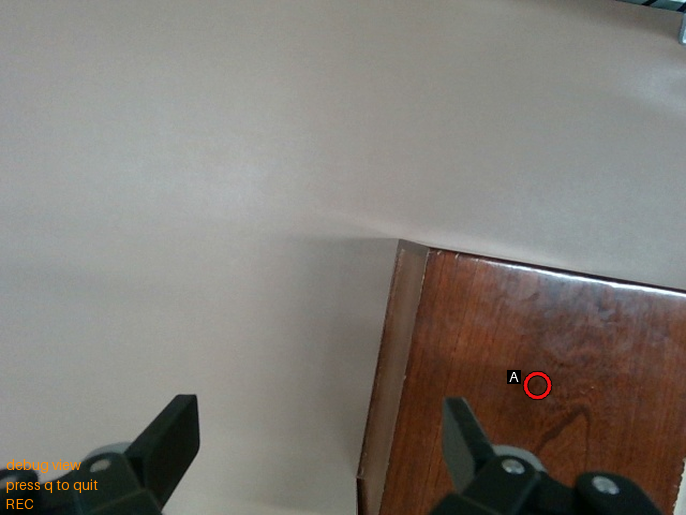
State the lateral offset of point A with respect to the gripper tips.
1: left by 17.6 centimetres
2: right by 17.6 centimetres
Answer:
2
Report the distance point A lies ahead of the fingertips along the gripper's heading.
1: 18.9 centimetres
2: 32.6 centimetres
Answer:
1
